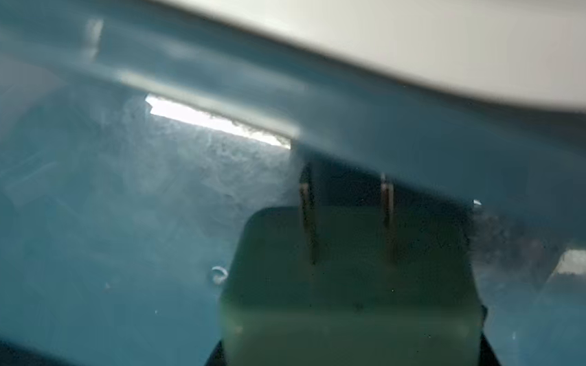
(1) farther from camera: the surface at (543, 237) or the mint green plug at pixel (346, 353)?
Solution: surface at (543, 237)
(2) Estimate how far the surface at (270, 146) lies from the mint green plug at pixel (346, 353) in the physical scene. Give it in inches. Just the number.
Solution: 1.9
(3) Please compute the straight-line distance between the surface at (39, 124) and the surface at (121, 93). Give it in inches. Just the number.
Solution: 1.0
